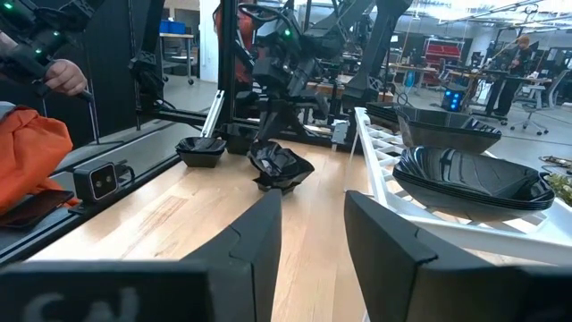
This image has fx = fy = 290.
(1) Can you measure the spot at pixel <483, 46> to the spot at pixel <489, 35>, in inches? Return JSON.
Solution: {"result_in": 5.9}
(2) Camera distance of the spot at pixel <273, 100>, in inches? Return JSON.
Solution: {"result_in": 20.0}
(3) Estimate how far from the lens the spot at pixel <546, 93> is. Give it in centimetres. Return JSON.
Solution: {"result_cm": 382.0}
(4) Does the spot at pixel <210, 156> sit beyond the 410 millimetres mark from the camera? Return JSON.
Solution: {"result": true}
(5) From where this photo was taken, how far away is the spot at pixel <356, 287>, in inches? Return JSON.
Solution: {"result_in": 11.9}
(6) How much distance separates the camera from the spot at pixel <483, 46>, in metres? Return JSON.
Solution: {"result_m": 3.828}
